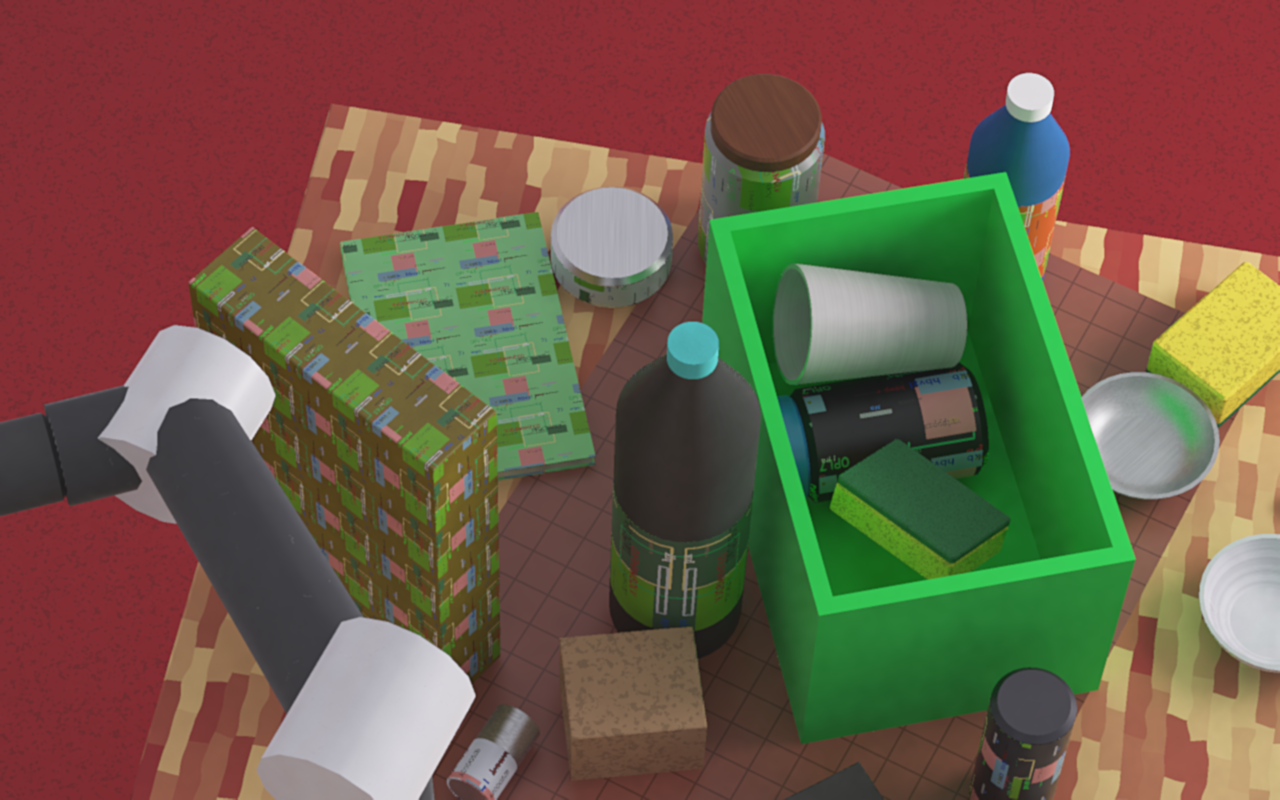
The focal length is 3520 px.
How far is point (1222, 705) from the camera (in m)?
2.298
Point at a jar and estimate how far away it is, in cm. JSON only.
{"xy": [883, 417], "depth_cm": 231.8}
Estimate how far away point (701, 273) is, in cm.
247.3
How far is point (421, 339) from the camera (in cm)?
242.3
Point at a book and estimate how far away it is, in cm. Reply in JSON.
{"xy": [484, 328], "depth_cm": 242.9}
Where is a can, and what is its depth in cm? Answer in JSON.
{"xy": [611, 247], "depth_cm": 244.0}
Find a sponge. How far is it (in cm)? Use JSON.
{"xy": [919, 512], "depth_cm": 225.4}
